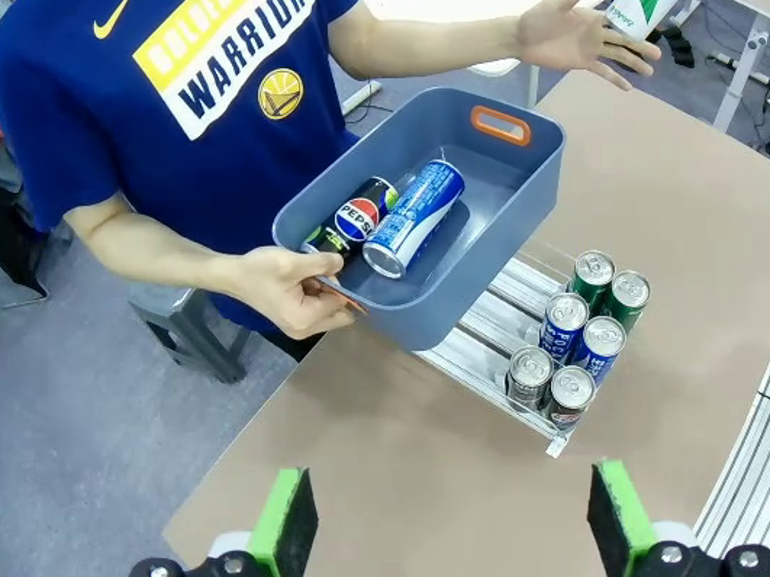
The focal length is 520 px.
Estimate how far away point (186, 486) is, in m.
1.500
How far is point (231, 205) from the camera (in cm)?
60.6
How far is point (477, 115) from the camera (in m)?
0.597
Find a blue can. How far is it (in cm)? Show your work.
Location: (601, 347)
Edge pixels: (586, 368), (614, 319)
Size in the image = √((614 − 586)² + (368 − 319)²) = 56 px
Real size ≈ 6.9 cm
Distance = focal length × real size ÷ size in the image = 520 × 6.9 ÷ 56 = 64.1 cm
